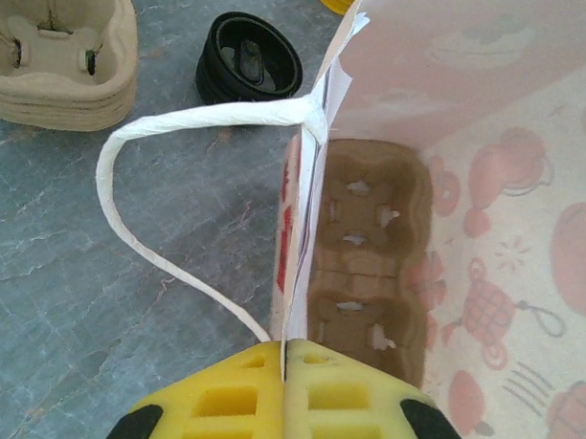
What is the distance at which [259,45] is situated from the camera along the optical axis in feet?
1.14

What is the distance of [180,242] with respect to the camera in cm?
33.0

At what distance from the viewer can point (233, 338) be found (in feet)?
1.09

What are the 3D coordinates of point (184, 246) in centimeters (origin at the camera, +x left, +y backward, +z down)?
(9.6, -33.0, 2.4)

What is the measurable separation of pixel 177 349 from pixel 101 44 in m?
0.24

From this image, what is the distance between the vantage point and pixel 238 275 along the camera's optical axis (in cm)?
34.6

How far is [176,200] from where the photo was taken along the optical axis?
33.6 centimetres

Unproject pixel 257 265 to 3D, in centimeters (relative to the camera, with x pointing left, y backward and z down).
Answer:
(3.4, -35.6, 4.3)

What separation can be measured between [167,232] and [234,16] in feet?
0.65

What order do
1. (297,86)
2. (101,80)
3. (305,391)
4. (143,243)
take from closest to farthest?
(305,391), (101,80), (143,243), (297,86)

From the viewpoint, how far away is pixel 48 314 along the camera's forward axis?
0.28 metres

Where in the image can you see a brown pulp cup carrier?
(369,256)

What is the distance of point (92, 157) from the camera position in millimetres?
312

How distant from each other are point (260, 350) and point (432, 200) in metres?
0.16

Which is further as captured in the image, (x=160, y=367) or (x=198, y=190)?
(x=198, y=190)

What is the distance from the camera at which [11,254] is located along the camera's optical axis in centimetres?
27.4

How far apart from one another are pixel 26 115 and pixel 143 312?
166mm

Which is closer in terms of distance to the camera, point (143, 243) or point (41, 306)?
point (41, 306)
